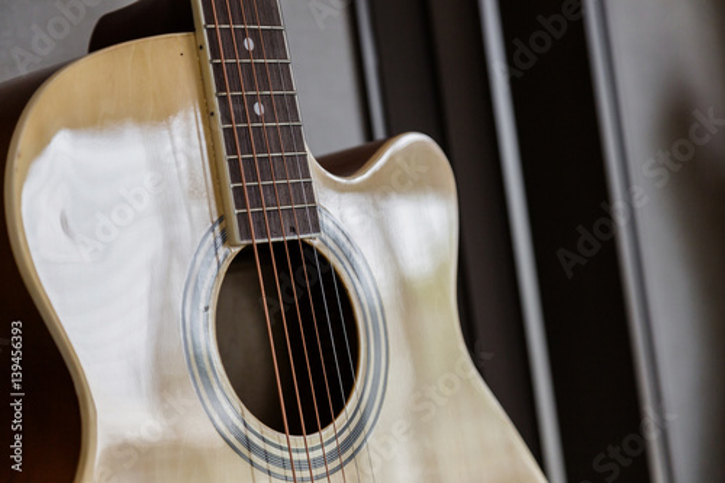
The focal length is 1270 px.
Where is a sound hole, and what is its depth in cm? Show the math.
Pixel: (255, 337)
Endpoints: (267, 244), (308, 434)
Size in pixels = √((308 - 267)² + (434 - 244)²) = 194 px
Actual size ≈ 9.7 cm
Depth = focal length × actual size / size in pixels = 1270 × 9.7 / 194 = 63.5 cm
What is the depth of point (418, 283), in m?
0.659
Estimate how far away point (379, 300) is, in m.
0.639
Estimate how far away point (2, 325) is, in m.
0.536
